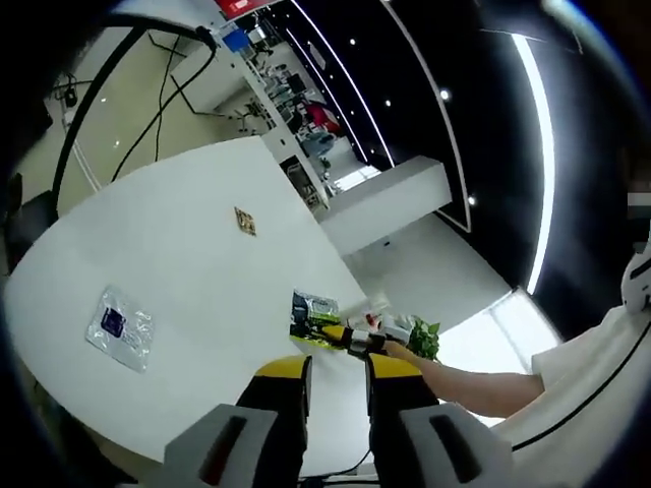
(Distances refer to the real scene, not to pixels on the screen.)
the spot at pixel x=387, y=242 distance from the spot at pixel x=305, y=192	1.73 m
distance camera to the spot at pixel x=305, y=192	3.44 m
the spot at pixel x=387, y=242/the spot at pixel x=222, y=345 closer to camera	the spot at pixel x=222, y=345
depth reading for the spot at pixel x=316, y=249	0.90 m
